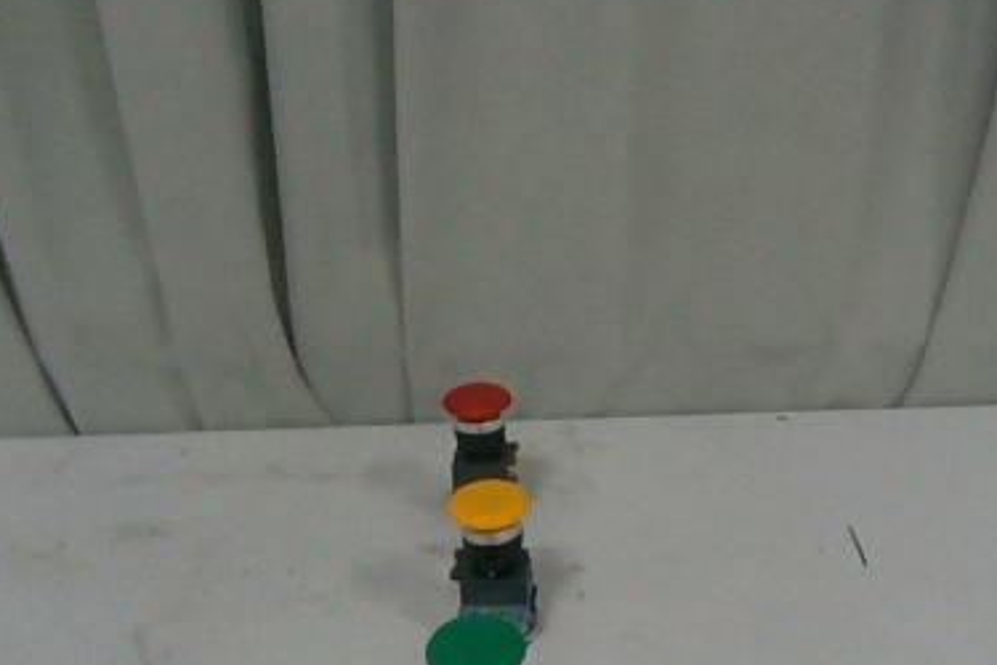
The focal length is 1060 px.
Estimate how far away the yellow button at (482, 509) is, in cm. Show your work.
Physical span ≈ 3.5 cm
Edges: (455, 518), (526, 495)
Span in pixels = √((526 - 455)² + (518 - 495)²) = 75 px
Depth = focal length · physical span / span in pixels = 1060 · 3.5 / 75 = 49.5 cm
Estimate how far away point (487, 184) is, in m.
0.609
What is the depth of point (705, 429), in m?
0.707
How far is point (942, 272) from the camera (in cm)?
66.1
